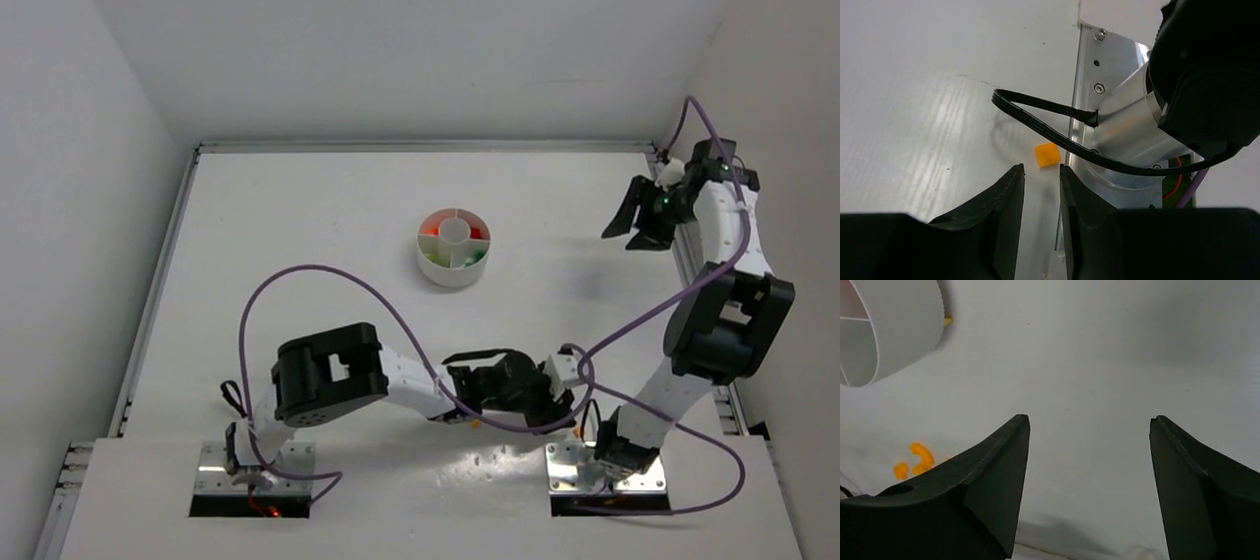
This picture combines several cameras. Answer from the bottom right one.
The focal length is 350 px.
The dish at (884, 294) lies roughly 23.7cm from the fingertips.
